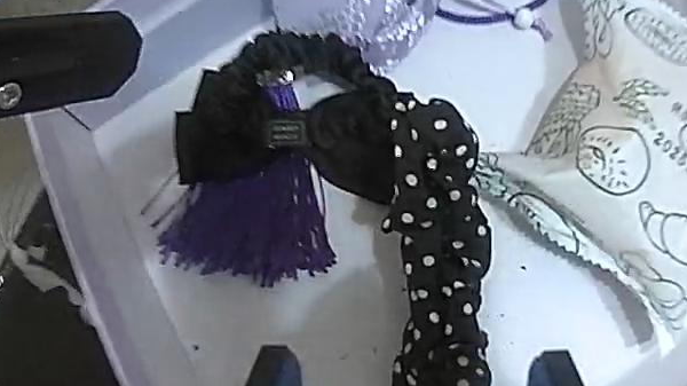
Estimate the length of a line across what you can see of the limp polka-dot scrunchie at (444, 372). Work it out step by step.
True size ~ 2.5 cm
Edges: (404, 268), (488, 264)
Size in the image = sqrt((488 - 404)**2 + (268 - 264)**2) = 84 px
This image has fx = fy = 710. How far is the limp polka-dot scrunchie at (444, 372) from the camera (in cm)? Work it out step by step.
Depth = focal length * true size / size in the image = 710 * 2.5 / 84 = 21.1 cm
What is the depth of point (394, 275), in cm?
24.3
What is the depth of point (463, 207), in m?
0.211
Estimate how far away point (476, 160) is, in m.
0.213
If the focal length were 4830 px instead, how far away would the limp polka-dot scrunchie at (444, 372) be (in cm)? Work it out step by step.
Depth = focal length * true size / size in the image = 4830 * 2.5 / 84 = 143.8 cm
